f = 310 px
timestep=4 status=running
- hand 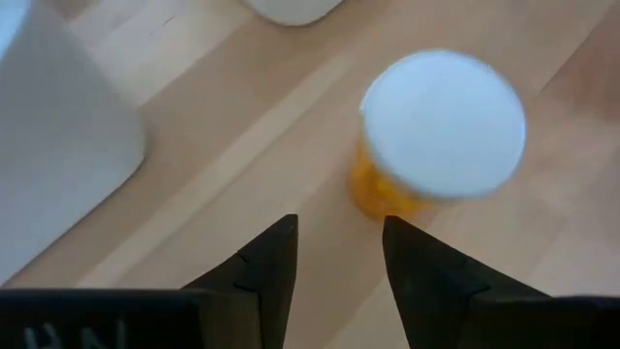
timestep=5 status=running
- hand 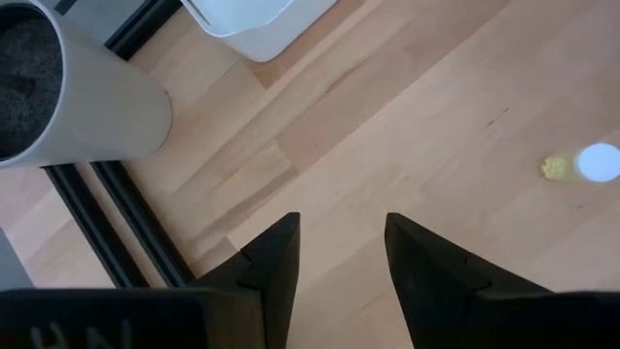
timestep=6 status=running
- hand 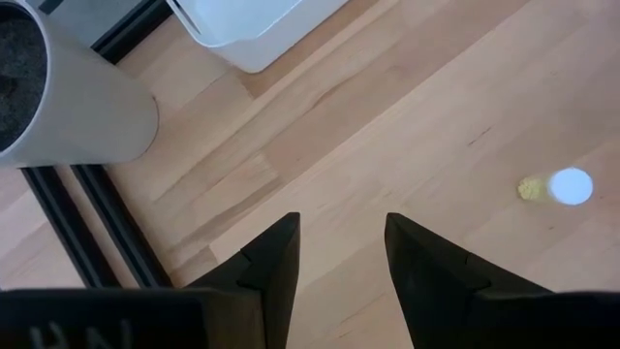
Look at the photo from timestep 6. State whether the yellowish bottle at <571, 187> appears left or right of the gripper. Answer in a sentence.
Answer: The yellowish bottle at <571, 187> is positioned to the gripper's right.
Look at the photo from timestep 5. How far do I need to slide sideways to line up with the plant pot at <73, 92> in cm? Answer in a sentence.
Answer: The sideways correction needed to align the end effector with the plant pot at <73, 92> is 18.5 cm left.
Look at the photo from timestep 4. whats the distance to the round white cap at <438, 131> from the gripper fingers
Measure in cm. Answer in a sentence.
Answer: The straight-line distance between the gripper tips and the round white cap at <438, 131> is 4.6 cm.
